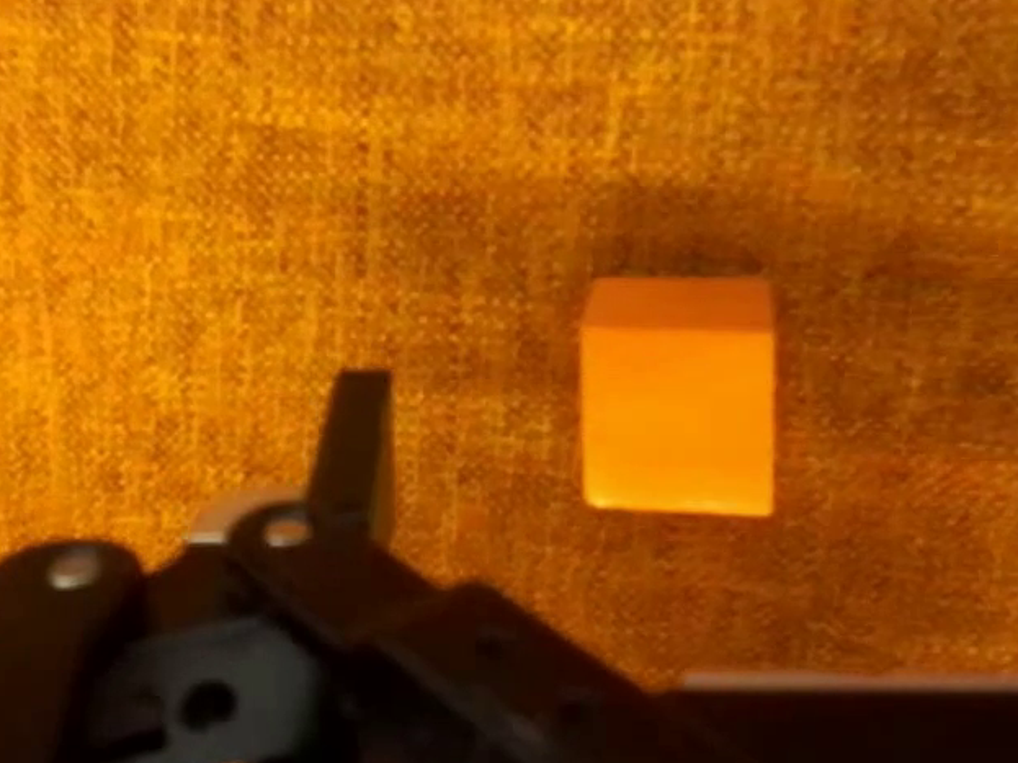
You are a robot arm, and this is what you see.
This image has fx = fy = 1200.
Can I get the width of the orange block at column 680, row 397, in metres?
0.025

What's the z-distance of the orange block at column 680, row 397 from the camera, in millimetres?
152

